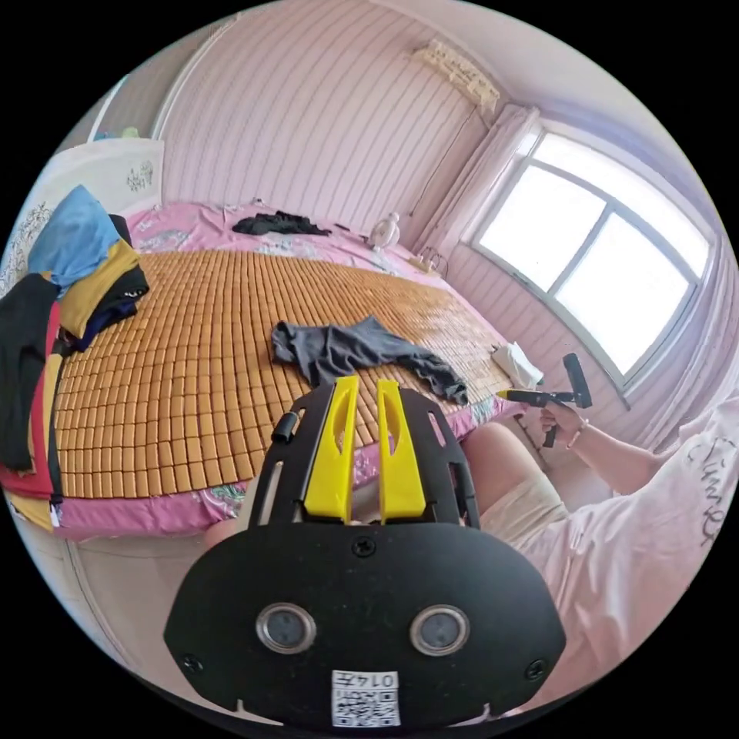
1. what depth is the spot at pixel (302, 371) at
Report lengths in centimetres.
48.4 centimetres, roughly.
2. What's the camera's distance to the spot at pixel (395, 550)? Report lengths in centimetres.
Roughly 4.5 centimetres.
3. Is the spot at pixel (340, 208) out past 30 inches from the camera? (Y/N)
Y
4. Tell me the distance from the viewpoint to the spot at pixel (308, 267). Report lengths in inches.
The depth is 35.3 inches.
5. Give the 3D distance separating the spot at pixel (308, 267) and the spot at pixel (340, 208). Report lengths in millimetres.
Best guess: 1517 millimetres.
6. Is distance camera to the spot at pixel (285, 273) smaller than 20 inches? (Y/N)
N
